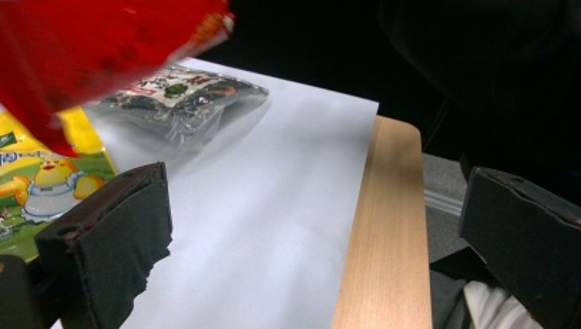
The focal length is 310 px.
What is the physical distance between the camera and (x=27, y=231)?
19.7cm

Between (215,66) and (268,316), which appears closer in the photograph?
(268,316)

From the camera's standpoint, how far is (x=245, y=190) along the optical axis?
0.288 m

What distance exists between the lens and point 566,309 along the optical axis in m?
0.063

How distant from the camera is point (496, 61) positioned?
272 mm

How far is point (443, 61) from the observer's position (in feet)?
0.942

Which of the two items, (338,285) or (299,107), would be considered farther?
(299,107)

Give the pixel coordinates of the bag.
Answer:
(91, 44)

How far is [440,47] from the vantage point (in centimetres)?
28.1

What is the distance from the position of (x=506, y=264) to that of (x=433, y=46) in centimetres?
25.7

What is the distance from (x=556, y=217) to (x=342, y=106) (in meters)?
0.410

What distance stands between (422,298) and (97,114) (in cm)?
37.4

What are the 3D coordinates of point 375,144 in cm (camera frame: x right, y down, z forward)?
(11.4, -2.7, 41.9)

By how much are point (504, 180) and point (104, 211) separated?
0.315 feet

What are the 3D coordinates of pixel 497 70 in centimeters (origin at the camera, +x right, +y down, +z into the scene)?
(18.4, -8.3, 27.5)

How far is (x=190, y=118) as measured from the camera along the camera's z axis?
30.5cm

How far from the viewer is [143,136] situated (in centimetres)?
33.2

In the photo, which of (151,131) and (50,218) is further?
(151,131)
